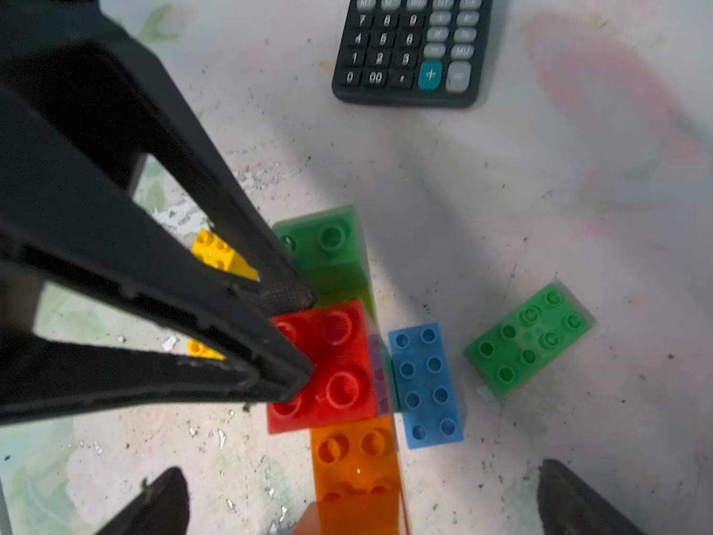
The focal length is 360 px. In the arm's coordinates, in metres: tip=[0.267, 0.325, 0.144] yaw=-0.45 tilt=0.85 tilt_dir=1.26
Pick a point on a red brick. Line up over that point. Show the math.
Red brick: pixel (334, 366)
Spot straight below the gripper: (366, 470)
Gap right in the picture: about -0.005 m
Gap up in the picture: about 0.026 m
Picture right, in the arm's axes = (cos(yaw), sin(yaw)) = (cos(-0.45), sin(-0.45)) = (0.900, -0.435)
Picture up, in the arm's axes = (-sin(yaw), cos(yaw)) = (0.435, 0.900)
Move = gap right * picture right + gap up * picture up = -0.005 * (0.900, -0.435) + 0.026 * (0.435, 0.900) = (0.007, 0.026) m
New position = tip + move = (0.267, 0.325) + (0.007, 0.026) = (0.274, 0.351) m
Length of the move = sqrt(0.007^2 + 0.026^2) = 0.027 m
Lined up before moving (within 0.02 m)? 0.027 >= 0.02, so no
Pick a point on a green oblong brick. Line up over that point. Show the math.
Green oblong brick: pixel (527, 338)
Spot straight below the gripper: (366, 470)
Gap right in the picture: about 0.083 m
Gap up in the picture: about 0.059 m
Picture right, in the arm's axes = (cos(yaw), sin(yaw)) = (cos(-0.45), sin(-0.45)) = (0.900, -0.435)
Picture up, in the arm's axes = (-sin(yaw), cos(yaw)) = (0.435, 0.900)
Move = gap right * picture right + gap up * picture up = 0.083 * (0.900, -0.435) + 0.059 * (0.435, 0.900) = (0.100, 0.017) m
New position = tip + move = (0.267, 0.325) + (0.100, 0.017) = (0.367, 0.342) m
Length of the move = sqrt(0.100^2 + 0.017^2) = 0.101 m
Lined up before moving (within 0.02 m)? 0.101 >= 0.02, so no
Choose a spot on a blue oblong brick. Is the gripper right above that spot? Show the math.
Blue oblong brick: pixel (425, 385)
Spot straight below the gripper: (366, 470)
Gap right in the picture: about 0.022 m
Gap up in the picture: about 0.034 m
Picture right, in the arm's axes = (cos(yaw), sin(yaw)) = (cos(-0.45), sin(-0.45)) = (0.900, -0.435)
Picture up, in the arm's axes = (-sin(yaw), cos(yaw)) = (0.435, 0.900)
Move = gap right * picture right + gap up * picture up = 0.022 * (0.900, -0.435) + 0.034 * (0.435, 0.900) = (0.035, 0.021) m
New position = tip + move = (0.267, 0.325) + (0.035, 0.021) = (0.302, 0.346) m
Length of the move = sqrt(0.035^2 + 0.021^2) = 0.041 m
Lined up (within 0.02 m)? 0.041 >= 0.02, so no
